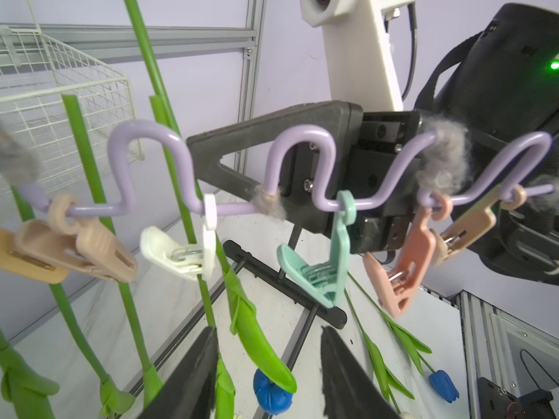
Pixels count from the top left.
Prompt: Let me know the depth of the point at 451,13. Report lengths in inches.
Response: 16.1

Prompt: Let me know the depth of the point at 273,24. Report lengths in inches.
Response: 21.6

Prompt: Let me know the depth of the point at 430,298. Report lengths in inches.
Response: 24.2

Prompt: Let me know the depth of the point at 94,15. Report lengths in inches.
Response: 11.7

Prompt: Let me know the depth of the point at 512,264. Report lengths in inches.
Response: 6.5

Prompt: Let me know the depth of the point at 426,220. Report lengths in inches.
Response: 4.4

